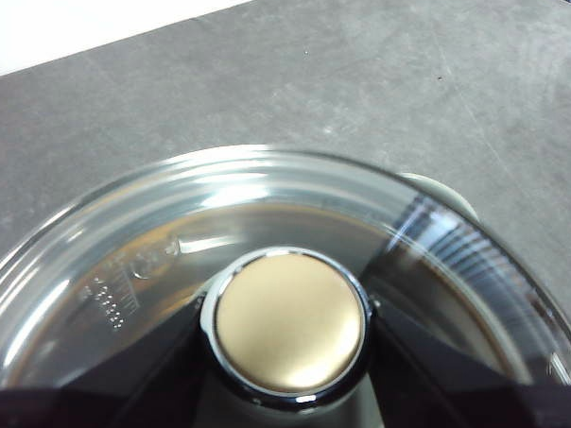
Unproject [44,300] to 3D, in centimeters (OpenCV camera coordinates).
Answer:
(-8.4, 3.1, 15.1)

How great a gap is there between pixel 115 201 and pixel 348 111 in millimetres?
365

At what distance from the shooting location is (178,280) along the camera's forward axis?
0.561 ft

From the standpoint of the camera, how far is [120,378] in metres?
0.082

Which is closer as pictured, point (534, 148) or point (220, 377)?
point (220, 377)

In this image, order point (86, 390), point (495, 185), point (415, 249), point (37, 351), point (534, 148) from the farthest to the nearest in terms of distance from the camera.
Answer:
point (534, 148), point (495, 185), point (415, 249), point (37, 351), point (86, 390)

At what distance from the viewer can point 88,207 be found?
169mm

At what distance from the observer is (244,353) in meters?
0.097

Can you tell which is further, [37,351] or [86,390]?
[37,351]

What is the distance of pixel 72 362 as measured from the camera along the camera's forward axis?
0.152 meters

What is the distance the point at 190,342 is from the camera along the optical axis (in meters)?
0.108

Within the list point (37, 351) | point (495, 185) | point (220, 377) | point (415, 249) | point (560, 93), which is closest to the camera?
point (220, 377)

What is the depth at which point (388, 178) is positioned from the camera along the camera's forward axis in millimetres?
183

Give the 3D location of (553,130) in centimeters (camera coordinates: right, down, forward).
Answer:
(30.5, -9.5, 49.1)

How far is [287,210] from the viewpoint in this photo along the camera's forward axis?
0.594 feet

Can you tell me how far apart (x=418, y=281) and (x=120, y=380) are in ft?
0.395

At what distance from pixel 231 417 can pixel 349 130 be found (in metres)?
0.397

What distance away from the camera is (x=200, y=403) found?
0.113 m

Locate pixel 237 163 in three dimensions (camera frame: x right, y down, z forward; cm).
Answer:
(-2.0, -2.1, 18.4)

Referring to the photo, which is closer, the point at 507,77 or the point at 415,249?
the point at 415,249

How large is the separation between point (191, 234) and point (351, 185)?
70 millimetres

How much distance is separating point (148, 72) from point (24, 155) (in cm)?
17.1

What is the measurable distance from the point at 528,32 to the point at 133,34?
56.1 cm
